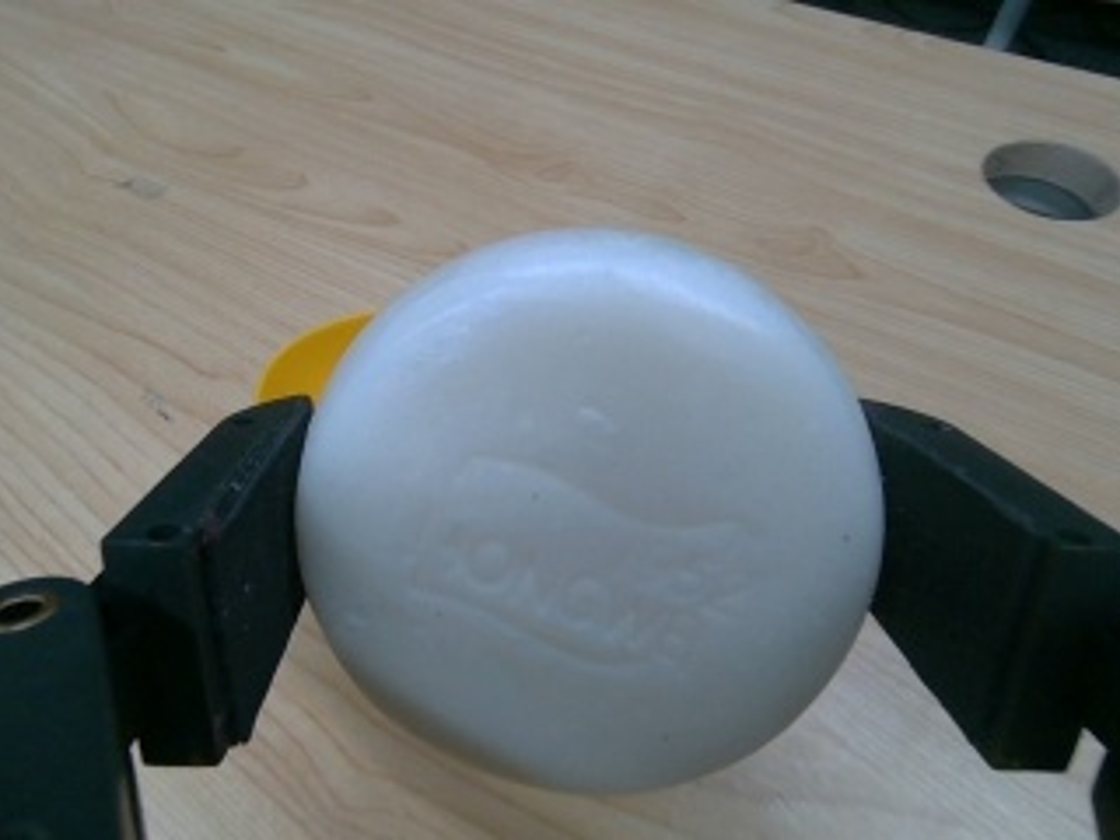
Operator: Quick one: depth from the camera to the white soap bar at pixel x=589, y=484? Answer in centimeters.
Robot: 7.8 cm
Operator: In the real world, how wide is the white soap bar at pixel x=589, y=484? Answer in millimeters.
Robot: 63 mm
